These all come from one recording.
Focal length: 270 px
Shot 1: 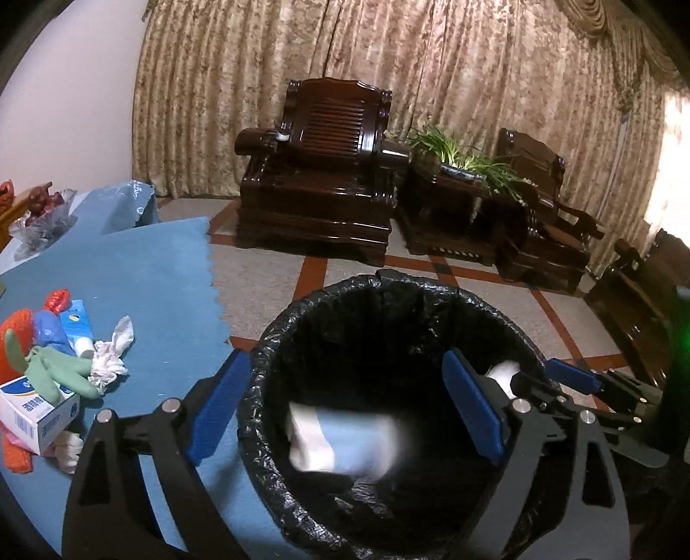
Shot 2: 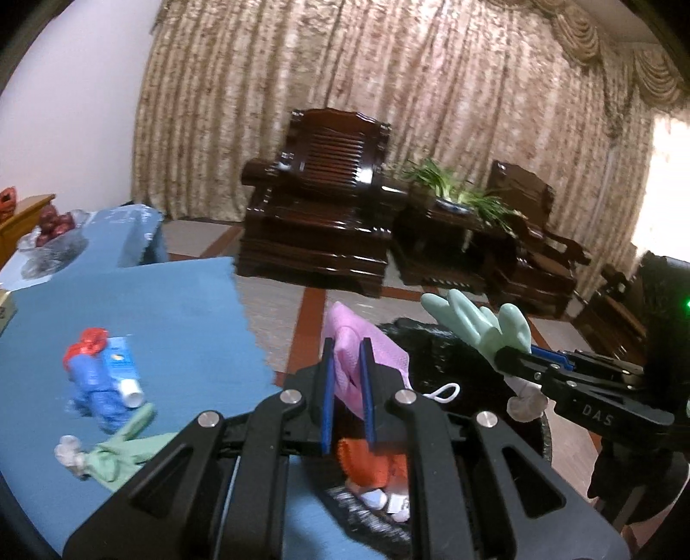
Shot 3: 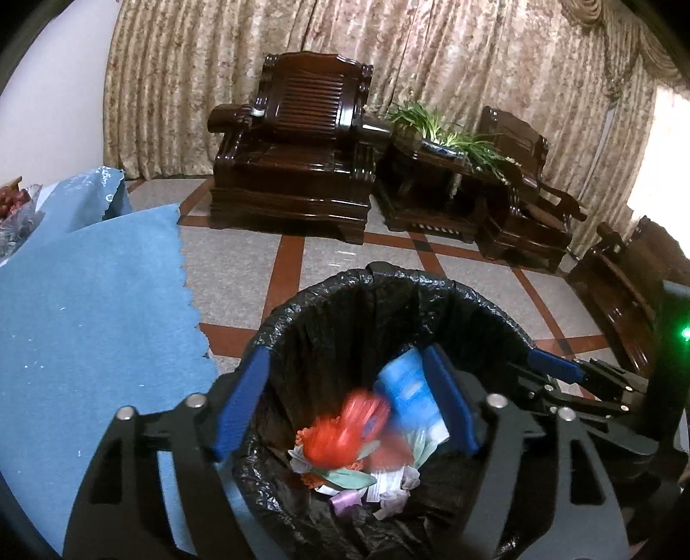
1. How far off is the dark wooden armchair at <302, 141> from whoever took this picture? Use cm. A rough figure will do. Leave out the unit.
149
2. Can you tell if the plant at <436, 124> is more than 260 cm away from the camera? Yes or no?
no
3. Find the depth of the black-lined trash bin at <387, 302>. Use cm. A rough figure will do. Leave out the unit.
31
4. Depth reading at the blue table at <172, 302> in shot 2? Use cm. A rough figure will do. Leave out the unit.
38
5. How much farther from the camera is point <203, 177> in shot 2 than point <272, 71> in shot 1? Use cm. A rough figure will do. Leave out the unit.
45
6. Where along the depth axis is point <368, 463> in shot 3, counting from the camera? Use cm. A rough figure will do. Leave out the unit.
33
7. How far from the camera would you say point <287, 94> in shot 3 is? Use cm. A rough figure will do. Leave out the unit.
134
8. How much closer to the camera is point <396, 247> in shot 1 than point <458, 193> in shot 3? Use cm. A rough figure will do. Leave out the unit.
30
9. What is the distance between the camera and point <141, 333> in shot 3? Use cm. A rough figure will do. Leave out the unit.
21
